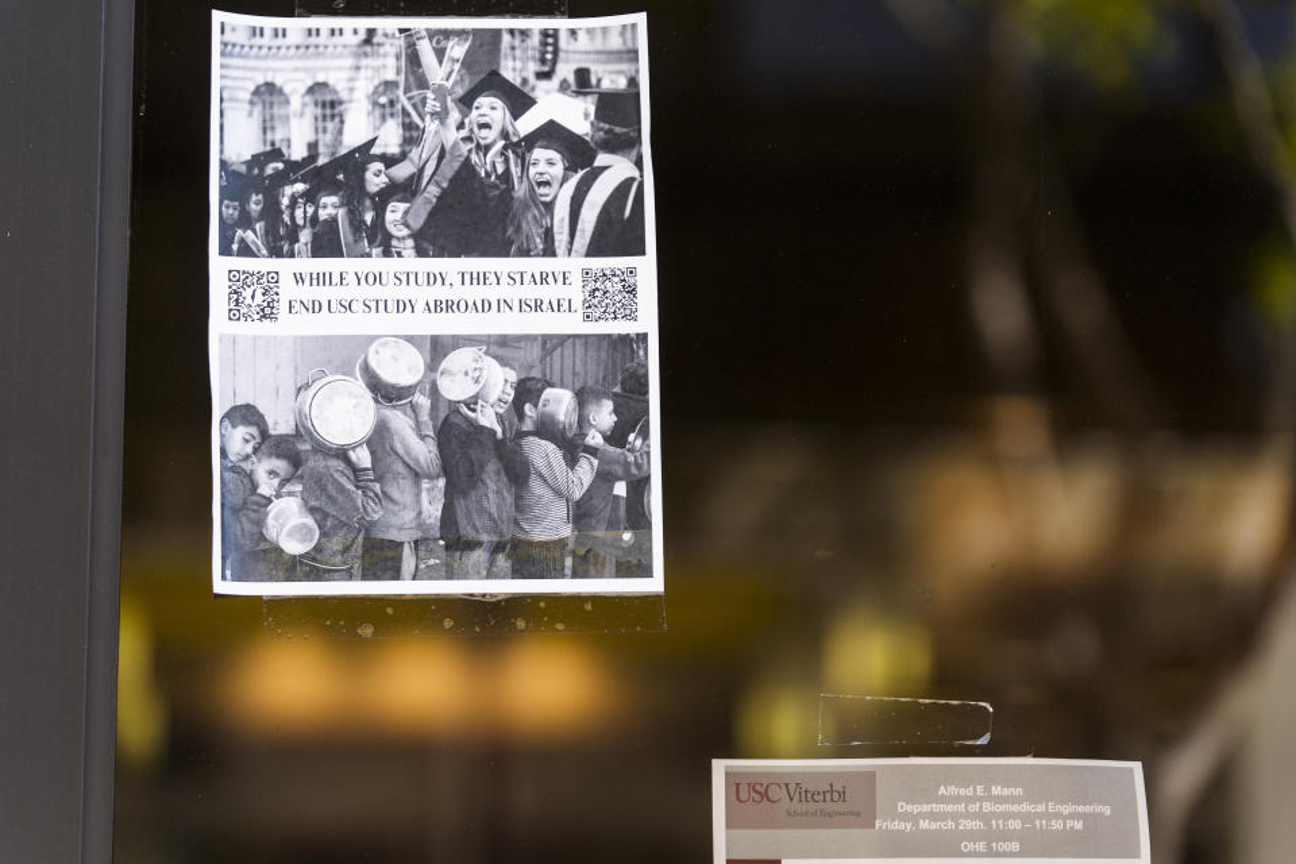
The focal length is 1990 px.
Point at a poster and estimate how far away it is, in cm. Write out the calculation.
Position in the image: (432, 308)
Endpoints: (420, 20), (444, 591)
Size in pixels = sqrt((444 - 420)^2 + (591 - 20)^2) = 572 px
Real size ≈ 27.5 cm
Distance from the camera = focal length * real size / size in pixels = 1990 * 27.5 / 572 = 95.7 cm
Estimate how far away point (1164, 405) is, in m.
0.980
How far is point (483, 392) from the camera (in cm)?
95.3
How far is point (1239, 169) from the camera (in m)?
0.990
